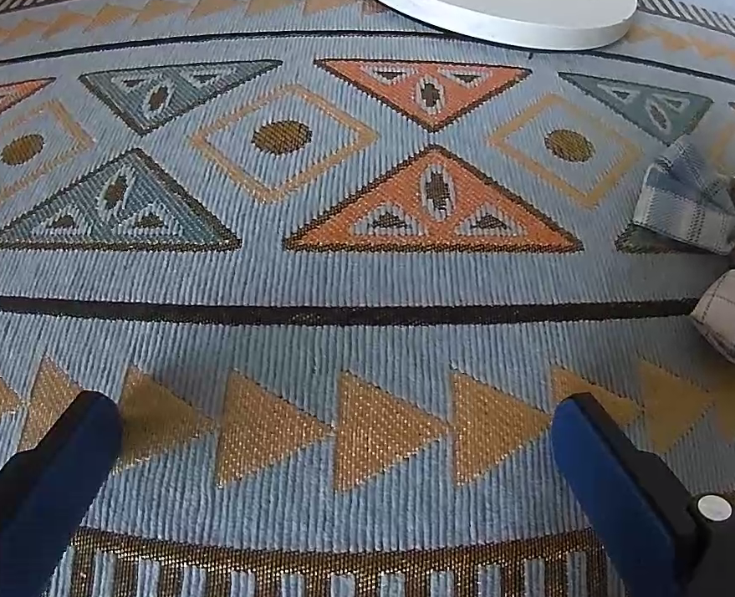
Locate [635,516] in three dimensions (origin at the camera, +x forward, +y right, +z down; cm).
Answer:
(7.4, 4.6, 3.8)

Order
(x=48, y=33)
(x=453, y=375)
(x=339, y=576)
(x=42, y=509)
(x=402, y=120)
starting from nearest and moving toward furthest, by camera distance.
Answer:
1. (x=42, y=509)
2. (x=339, y=576)
3. (x=453, y=375)
4. (x=402, y=120)
5. (x=48, y=33)

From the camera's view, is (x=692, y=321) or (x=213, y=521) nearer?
(x=213, y=521)

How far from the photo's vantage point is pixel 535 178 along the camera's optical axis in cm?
15.6

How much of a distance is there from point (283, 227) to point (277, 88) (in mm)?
63

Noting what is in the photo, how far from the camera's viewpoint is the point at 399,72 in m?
0.179

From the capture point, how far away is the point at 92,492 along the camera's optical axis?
90mm

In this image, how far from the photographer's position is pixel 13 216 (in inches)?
5.45

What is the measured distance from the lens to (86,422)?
0.297 feet

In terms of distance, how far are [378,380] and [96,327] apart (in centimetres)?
7.4

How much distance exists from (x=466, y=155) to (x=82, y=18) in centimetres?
20.0

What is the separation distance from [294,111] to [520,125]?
0.079 m

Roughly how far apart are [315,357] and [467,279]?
0.149 ft

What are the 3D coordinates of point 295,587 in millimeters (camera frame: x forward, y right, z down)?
(96, -14, 62)

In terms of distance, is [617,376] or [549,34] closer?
[617,376]

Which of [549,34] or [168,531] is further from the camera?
[549,34]

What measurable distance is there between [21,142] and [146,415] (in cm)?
12.3

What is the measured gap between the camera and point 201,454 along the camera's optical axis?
0.358 ft

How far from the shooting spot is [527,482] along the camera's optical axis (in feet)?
0.361

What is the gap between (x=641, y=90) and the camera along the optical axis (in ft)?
0.616

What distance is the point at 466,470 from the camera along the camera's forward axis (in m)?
0.111

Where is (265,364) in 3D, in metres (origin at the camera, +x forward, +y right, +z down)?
(0.121, -0.024, 0.016)

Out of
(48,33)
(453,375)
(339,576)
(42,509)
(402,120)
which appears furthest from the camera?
(48,33)
